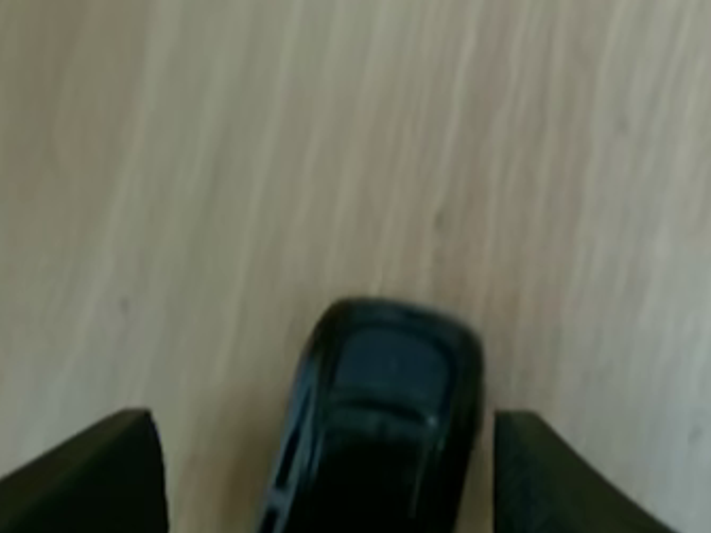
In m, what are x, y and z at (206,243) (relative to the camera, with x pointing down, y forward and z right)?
(-0.004, 0.141, -0.025)

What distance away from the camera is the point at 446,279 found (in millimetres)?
138

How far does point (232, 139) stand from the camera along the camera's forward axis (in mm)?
142

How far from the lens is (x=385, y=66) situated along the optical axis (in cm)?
14.2

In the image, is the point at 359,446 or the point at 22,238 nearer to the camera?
the point at 359,446

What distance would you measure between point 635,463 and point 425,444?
43mm

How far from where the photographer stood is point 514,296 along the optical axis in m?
0.14

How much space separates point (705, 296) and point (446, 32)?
2.51 inches

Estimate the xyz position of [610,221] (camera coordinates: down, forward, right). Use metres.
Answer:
(-0.008, 0.138, 0.044)

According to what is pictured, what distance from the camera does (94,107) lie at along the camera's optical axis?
14.4cm

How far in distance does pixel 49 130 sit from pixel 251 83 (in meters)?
0.04

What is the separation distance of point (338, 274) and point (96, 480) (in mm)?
51

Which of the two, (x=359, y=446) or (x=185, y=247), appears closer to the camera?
(x=359, y=446)

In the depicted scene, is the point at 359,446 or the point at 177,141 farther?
the point at 177,141

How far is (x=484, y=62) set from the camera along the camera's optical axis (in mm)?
141

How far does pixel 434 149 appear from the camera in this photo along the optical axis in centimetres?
14.0

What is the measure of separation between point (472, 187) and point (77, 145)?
0.222ft

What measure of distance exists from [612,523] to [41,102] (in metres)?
0.11

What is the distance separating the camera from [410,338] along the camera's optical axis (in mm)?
117

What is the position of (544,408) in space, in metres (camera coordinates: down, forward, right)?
(0.023, 0.136, 0.031)

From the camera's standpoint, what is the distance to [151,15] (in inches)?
5.70
